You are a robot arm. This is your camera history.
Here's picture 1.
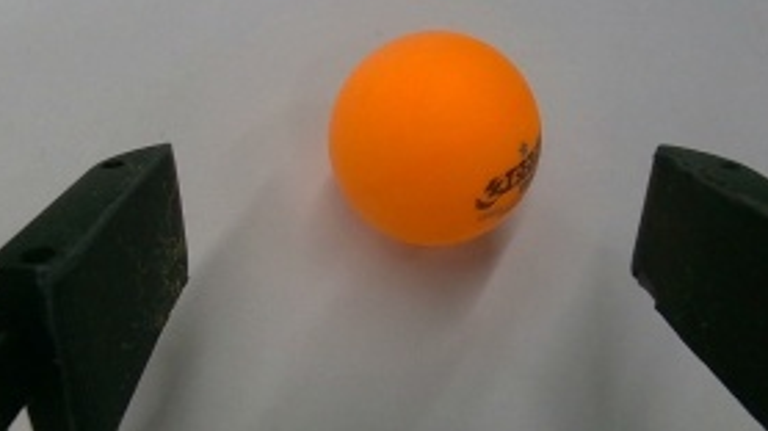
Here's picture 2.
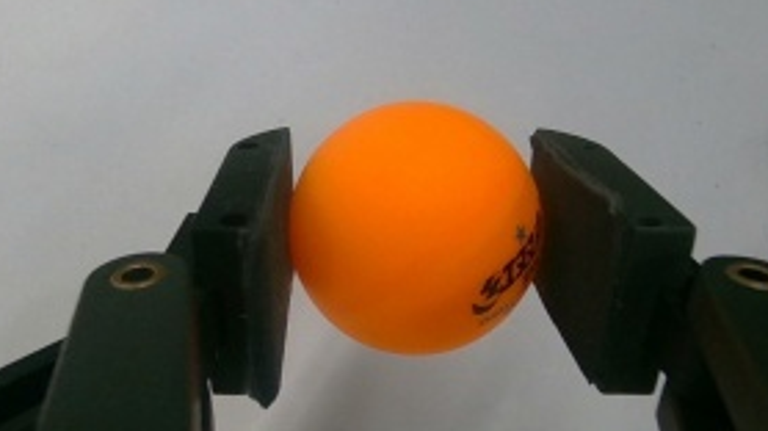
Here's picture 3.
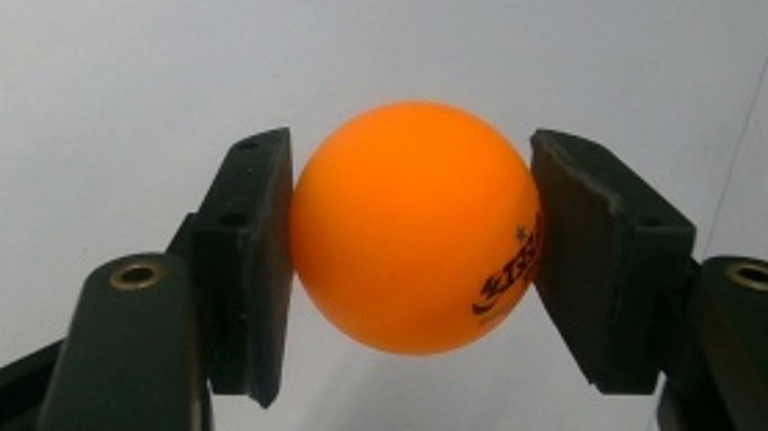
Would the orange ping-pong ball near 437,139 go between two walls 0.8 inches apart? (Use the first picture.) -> no
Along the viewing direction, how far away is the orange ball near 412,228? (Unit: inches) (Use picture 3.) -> 3.1 inches
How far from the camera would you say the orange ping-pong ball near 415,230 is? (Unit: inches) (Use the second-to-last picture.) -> 3.2 inches
